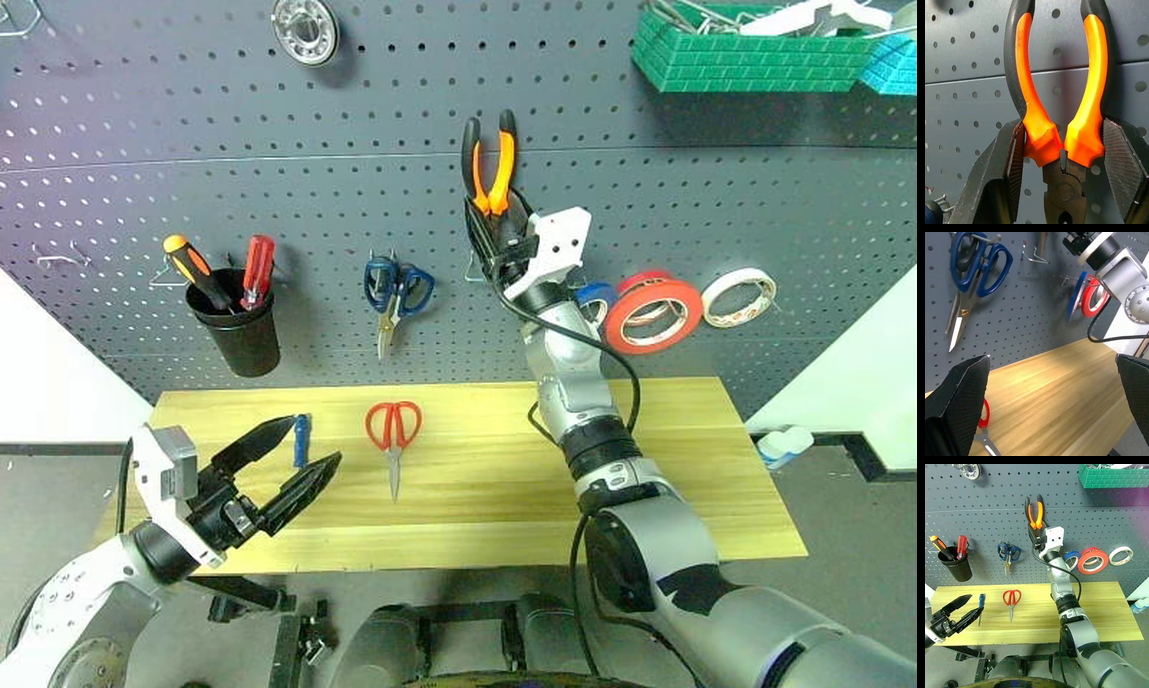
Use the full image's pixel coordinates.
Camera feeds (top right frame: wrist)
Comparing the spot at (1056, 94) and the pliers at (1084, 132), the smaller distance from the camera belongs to the pliers at (1084, 132).
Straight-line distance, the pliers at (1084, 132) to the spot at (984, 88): 10 cm.
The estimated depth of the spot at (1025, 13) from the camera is 9 cm.
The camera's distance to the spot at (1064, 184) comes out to 9 cm.
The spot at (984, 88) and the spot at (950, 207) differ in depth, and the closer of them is the spot at (984, 88).
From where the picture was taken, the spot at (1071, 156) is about 9 cm away.
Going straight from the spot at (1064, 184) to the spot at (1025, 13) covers 8 cm.
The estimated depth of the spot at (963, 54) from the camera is 16 cm.
